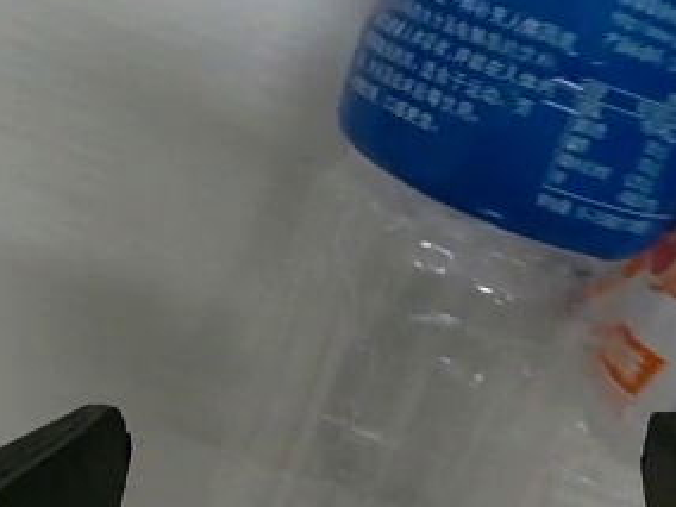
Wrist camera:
- For this image, is the camera closer to the point at (672,389) or not, when compared with the point at (286,505)? Write 1 for yes and 0 for no.
- 1
- For my depth test, please say which of the point at (567,174) and the point at (196,322) is the farther object. Use a full sentence.
- Comparing how far the point at (567,174) and the point at (196,322) are from the camera, the farther is the point at (196,322).
- I want to know how far the point at (482,372) is from the camera. Report lengths in cm. Use a full sentence.
- The point at (482,372) appears at a camera distance of 22.4 centimetres.
- Could you estimate how far the point at (210,217) is from the camera? Report lengths in cm. Use a full sentence.
- The camera is separated from the point at (210,217) by 21.3 centimetres.
- How far is the point at (196,322) to the point at (482,372)? Report lengths in cm. Use a full sentence.
- The estimated distance from the point at (482,372) to the point at (196,322) is 6.9 centimetres.
- Let me know the depth of the point at (512,151). Report lengths in cm. Use a full sentence.
- The point at (512,151) sits 13.9 centimetres from the camera.
- What's the spatial distance between the point at (512,151) and the point at (567,174)? Report lengths in cm. Use a full sentence.
- Measured point to point, the point at (512,151) and the point at (567,174) are 0.9 centimetres apart.
